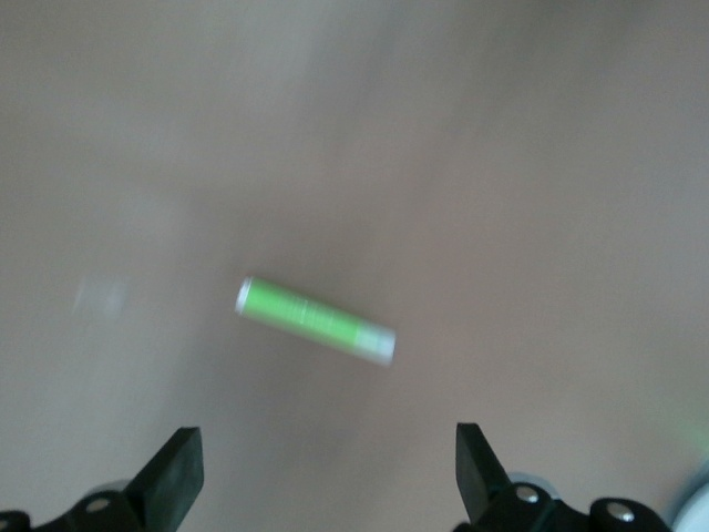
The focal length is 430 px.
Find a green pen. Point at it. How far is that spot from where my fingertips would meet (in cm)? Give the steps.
Where the fingertips would meet: at (331, 433), depth: about 16.4 cm
Green pen: at (264, 302), depth: about 32.8 cm
Ahead = object depth - fingertip depth = 32.8 - 16.4 = 16.4 cm
Right of the fingertips: about -6.1 cm
Down from the fingertips: about -3.8 cm
Distance = sqrt(ahead^2 + right^2 + down^2) = sqrt(16.4^2 + (-6.1)^2 + (-3.8)^2) = 17.9 cm
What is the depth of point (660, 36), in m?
0.34
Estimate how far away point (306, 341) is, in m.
0.35
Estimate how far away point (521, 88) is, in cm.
32.6
